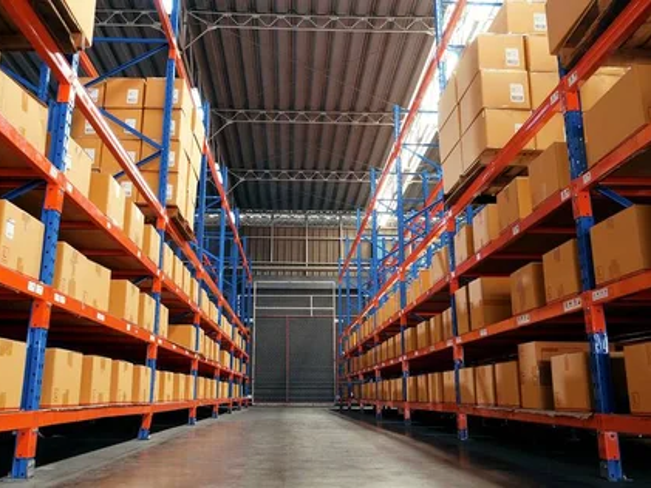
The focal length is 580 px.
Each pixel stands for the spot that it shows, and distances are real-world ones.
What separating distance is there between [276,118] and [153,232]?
33.9 ft

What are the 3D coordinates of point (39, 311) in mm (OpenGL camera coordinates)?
(-1730, -406, -3421)

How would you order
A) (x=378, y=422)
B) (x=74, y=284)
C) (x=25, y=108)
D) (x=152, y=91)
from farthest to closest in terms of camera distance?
1. (x=378, y=422)
2. (x=152, y=91)
3. (x=74, y=284)
4. (x=25, y=108)

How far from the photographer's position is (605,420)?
3.42 m

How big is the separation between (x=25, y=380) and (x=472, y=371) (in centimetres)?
424

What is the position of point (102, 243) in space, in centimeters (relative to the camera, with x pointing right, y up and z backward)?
(-201, 1, -512)

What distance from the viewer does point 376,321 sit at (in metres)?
12.5

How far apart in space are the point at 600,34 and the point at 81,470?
14.4ft

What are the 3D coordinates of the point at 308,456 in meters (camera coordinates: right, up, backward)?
(-0.13, -1.63, -4.42)

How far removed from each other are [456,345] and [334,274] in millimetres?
17498

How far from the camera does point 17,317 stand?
4392 mm

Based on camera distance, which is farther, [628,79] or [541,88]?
[541,88]

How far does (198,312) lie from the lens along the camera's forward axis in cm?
866

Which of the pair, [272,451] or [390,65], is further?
[390,65]

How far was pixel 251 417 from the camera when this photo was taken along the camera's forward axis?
11.0m

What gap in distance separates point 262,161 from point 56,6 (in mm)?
15274

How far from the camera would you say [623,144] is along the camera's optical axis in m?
3.32

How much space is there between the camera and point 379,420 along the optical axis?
10543 millimetres

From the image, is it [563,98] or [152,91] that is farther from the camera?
[152,91]

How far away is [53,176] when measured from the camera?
3476mm

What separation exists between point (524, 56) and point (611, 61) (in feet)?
5.49

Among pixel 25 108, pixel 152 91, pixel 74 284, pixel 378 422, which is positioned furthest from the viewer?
pixel 378 422

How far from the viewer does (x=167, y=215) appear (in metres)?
6.76
